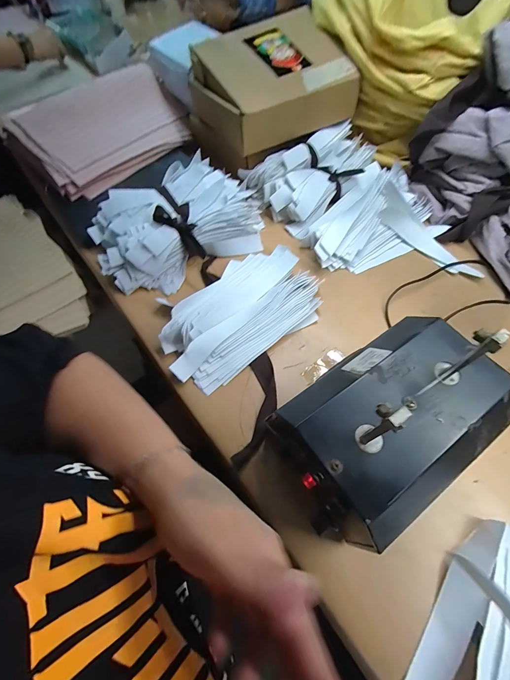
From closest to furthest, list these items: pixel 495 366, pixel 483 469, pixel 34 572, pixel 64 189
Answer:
pixel 34 572, pixel 495 366, pixel 483 469, pixel 64 189

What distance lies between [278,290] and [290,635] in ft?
1.287

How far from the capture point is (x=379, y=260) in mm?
518

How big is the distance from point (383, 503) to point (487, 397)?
0.421 feet

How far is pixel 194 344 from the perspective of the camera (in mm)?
425

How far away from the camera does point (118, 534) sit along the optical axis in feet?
0.589

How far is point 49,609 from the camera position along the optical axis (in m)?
0.154

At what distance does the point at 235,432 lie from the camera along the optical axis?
1.252 feet

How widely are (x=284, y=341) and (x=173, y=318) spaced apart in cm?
17.0

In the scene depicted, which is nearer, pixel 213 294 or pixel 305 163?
pixel 213 294

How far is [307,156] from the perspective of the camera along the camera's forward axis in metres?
0.572

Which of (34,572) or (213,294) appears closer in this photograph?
(34,572)

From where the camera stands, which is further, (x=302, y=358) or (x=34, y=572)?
(x=302, y=358)

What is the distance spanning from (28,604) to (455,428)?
295 mm

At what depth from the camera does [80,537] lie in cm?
16.3

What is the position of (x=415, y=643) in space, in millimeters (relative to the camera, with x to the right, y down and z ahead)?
(156, 295, 287)

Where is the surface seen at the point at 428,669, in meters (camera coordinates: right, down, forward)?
(0.162, 0.307, 0.275)

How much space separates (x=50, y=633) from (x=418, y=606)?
13.13 inches

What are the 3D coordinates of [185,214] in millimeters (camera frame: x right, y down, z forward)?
(-117, -212, 478)

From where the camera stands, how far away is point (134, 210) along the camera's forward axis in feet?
1.628

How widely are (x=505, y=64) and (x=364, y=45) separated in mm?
224

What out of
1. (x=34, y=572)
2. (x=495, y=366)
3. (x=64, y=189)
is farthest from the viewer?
(x=64, y=189)

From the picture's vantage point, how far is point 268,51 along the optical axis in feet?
1.689
